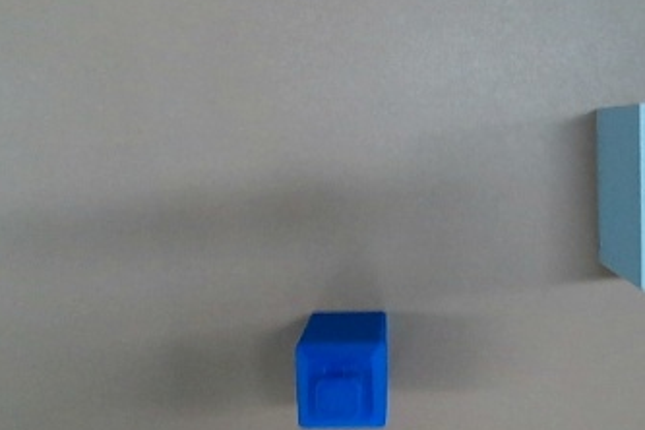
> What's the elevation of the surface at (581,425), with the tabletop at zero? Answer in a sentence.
Its height is 0.000m.
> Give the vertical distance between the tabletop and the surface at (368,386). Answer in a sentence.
It's 0.072m up.
